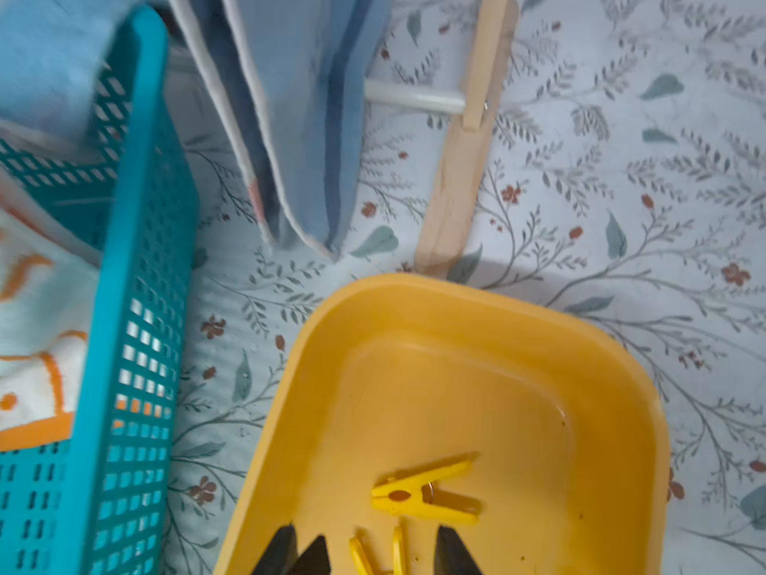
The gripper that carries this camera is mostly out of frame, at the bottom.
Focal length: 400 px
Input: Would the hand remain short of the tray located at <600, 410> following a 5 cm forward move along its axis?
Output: Yes
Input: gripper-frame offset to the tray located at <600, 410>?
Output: Shift 117 mm right, 37 mm down and 100 mm forward.
